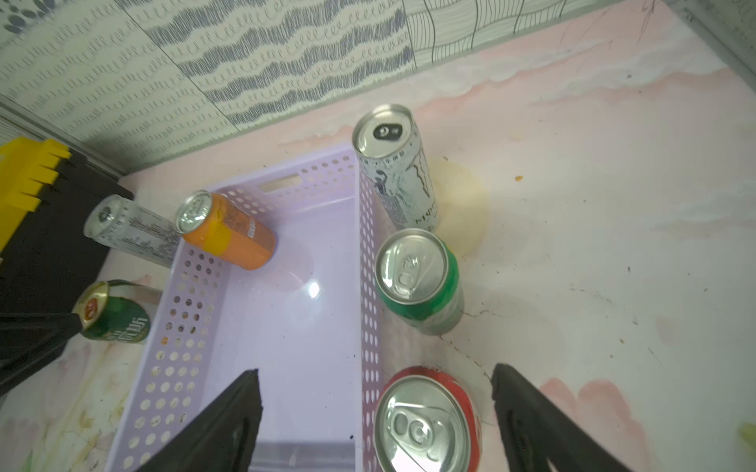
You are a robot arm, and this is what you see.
What's the fingertip-to-target distance if the target is the orange can at (214, 225)? Give it in centimeters. Number only.

28.5

How big is the sideways gap from the hand to the lavender basket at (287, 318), and which way? Give it in centimeters.

left by 11.4

How far the fingers are from the bright green can at (116, 305)? Give it in centimeters. Number only.

36.3

hand lined up w/ the red can at (426, 435) to within 4.8 centimeters? Return a boolean.

False

Tell me the horizontal and vertical moves to align the end effector with the silver-white can at (387, 141). Give it in centimeters.

right by 0.8, up by 5.2

How far ahead, along the approach direction, is the silver-white can at (387, 141) from the gripper fingers? Give it in centimeters. Number only.

15.9

